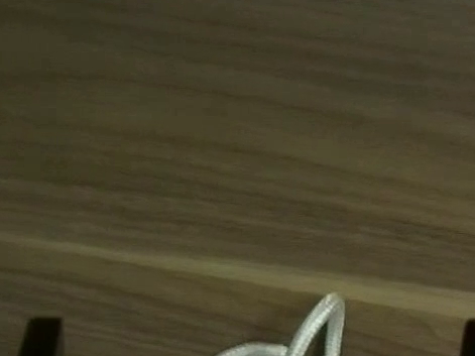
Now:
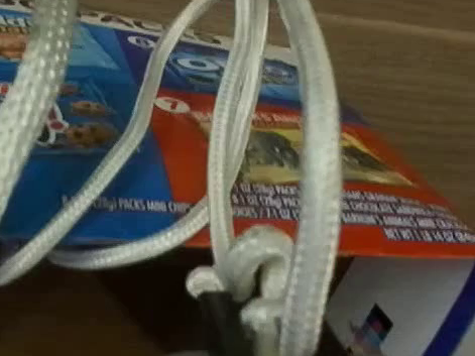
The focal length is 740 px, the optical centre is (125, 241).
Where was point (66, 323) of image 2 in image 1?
out of view
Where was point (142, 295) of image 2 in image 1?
out of view
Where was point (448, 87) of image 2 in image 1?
out of view
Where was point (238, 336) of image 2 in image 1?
on the gripper
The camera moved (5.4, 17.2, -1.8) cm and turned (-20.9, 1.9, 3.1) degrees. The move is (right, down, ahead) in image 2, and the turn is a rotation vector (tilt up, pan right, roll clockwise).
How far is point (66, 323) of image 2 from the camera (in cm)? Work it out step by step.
In image 1: out of view, so can't triangulate
Depth by eye ≈ 44.7 cm
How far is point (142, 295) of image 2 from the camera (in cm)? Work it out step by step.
In image 1: out of view, so can't triangulate
Depth by eye ≈ 48.2 cm
